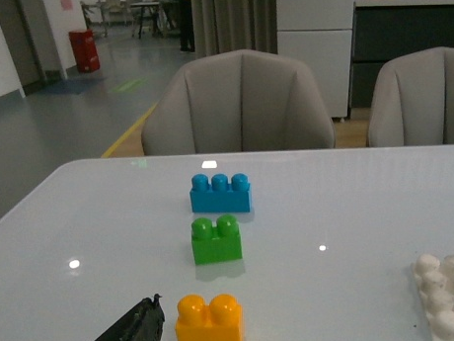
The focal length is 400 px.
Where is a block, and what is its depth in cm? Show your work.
Location: (207, 328)
Edges: (176, 323), (243, 323)
Size in pixels = 243 − 176 = 67 px
True size ≈ 6.5 cm
Distance = focal length × true size ÷ size in pixels = 400 × 6.5 ÷ 67 = 38.8 cm
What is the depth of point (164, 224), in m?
0.623
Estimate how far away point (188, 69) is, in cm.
96.5
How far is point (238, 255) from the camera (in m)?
0.529
